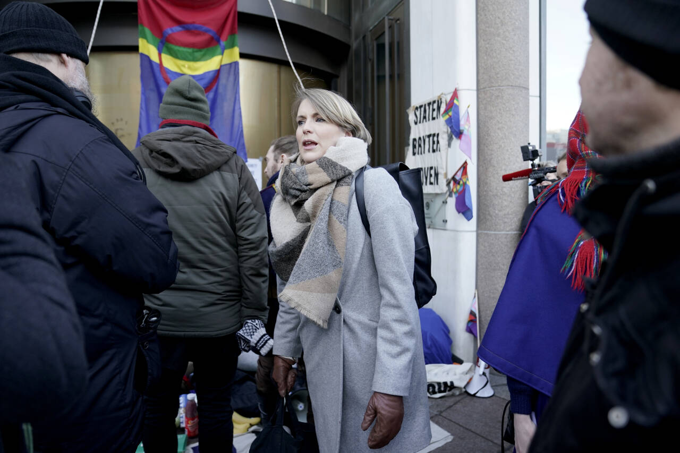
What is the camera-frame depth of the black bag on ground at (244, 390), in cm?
348.0
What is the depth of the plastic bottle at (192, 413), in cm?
317.6
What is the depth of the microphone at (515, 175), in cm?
274.0
